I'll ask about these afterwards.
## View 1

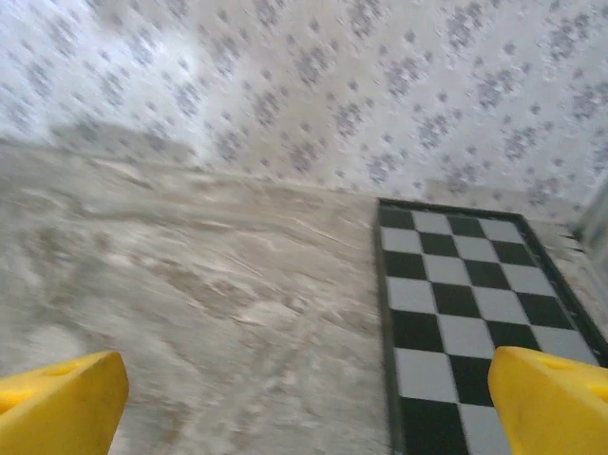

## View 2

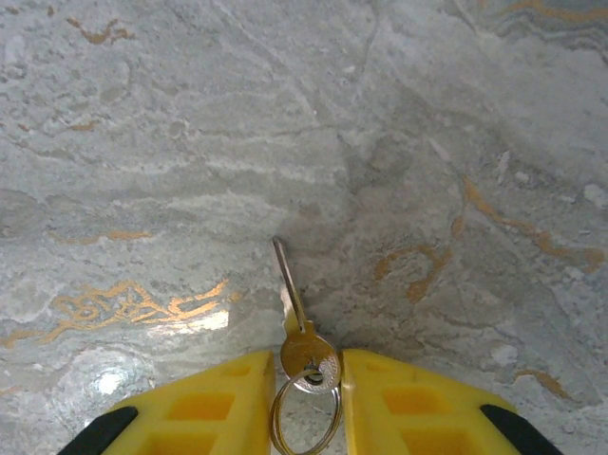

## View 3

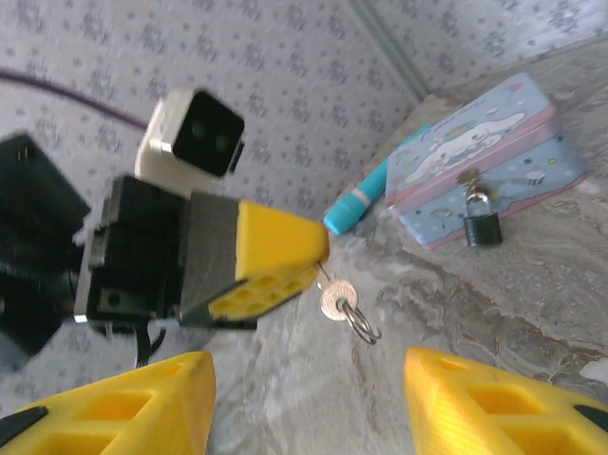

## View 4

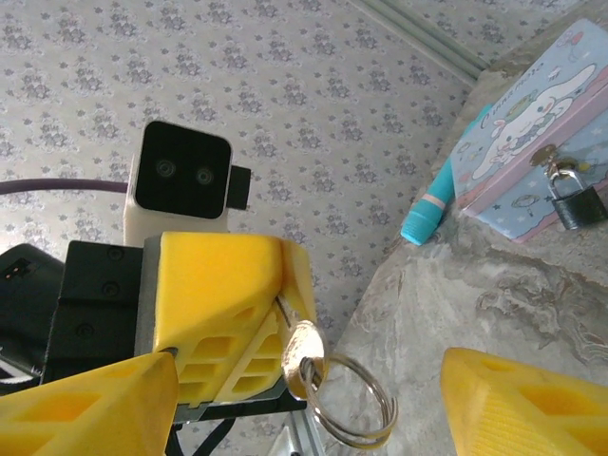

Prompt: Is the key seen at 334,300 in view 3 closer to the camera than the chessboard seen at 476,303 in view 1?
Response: Yes.

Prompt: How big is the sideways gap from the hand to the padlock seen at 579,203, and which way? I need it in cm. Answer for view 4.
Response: Right 22.6 centimeters.

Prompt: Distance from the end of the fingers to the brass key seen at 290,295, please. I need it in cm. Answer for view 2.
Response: 2.0 centimeters.

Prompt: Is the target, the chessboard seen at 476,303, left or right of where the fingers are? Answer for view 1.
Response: Right.

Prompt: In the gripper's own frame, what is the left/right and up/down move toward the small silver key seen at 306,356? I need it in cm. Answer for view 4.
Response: Left 0.1 centimeters, up 1.2 centimeters.

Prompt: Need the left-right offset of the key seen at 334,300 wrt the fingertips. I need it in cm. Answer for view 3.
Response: Right 1.1 centimeters.

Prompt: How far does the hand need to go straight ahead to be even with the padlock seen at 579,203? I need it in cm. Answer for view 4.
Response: 21.3 centimeters.

